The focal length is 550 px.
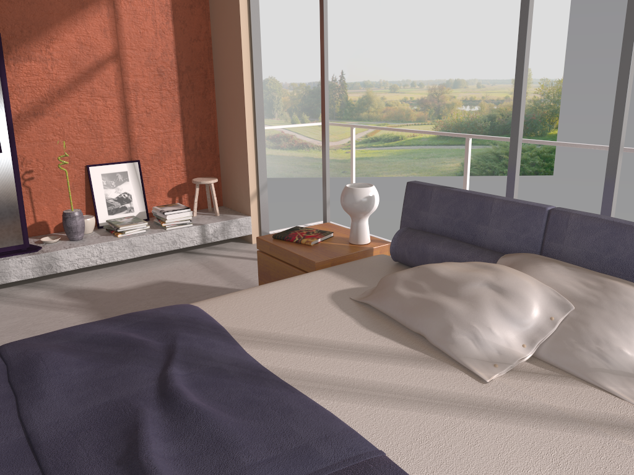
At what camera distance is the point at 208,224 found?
490cm

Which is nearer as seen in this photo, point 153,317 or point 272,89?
point 153,317

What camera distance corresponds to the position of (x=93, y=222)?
183 inches

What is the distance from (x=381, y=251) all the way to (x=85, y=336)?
171cm

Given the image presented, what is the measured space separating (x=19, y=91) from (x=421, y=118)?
60.4ft

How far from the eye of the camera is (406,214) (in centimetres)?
296

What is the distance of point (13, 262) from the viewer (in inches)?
159

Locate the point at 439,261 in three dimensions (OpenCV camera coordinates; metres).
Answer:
(0.57, 0.11, 2.55)

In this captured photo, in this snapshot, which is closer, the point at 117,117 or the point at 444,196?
the point at 444,196

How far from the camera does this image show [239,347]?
198 centimetres

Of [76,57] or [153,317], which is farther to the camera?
[76,57]

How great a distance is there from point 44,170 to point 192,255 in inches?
54.9

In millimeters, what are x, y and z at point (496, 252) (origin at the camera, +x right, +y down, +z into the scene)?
(798, 65, 2436)

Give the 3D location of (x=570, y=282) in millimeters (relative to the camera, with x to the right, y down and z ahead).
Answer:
(921, 163, 1995)

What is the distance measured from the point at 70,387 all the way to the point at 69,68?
3.59m

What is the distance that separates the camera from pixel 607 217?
2146mm

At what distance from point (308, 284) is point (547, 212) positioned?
1.10 m

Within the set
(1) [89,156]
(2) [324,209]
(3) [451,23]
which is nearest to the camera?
(2) [324,209]

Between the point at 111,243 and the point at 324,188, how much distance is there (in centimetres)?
177

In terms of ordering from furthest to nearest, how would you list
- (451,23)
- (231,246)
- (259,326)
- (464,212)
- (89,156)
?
(451,23) → (231,246) → (89,156) → (464,212) → (259,326)

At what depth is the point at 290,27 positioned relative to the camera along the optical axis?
20.6 metres

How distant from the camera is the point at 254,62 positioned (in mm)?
4793

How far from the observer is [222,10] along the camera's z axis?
4.88 meters
